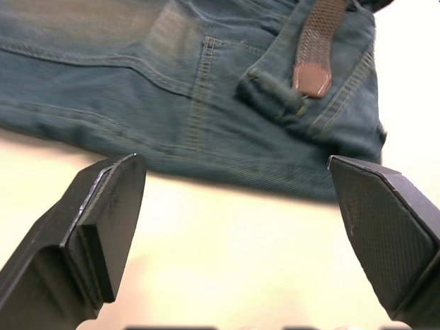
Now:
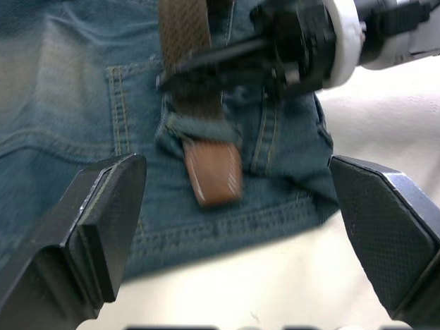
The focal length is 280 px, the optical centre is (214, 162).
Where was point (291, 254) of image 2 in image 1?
hidden
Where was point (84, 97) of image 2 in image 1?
[182, 50]
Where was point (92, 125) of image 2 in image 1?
[184, 69]
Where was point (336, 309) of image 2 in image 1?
hidden
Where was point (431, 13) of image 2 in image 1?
out of view
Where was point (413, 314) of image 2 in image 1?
on the gripper
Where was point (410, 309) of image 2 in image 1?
on the gripper
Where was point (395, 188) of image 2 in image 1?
on the gripper
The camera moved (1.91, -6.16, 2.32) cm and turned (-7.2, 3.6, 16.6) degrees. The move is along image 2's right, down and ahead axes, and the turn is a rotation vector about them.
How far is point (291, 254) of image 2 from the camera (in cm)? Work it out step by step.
In image 1: hidden, so can't triangulate
Estimated depth: about 15.2 cm
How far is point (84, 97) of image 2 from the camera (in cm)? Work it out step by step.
In image 1: (182, 50)
Lens distortion: small
Without the rotation = (182, 50) rotated by (7.2, -3.6, -16.6) degrees = (123, 23)
Shift in y = 23 - 97 = -74 px
Pixels from centre = 23 - 162 = -139 px
Depth = (focal length * move down - pixels from centre * move ahead) / shift = (280 * (-6.16) - (-139) * 2.32) / (-74) = (-1724.8 - (-322.48)) / (-74) = -1402.32 / (-74) = 19.0 cm
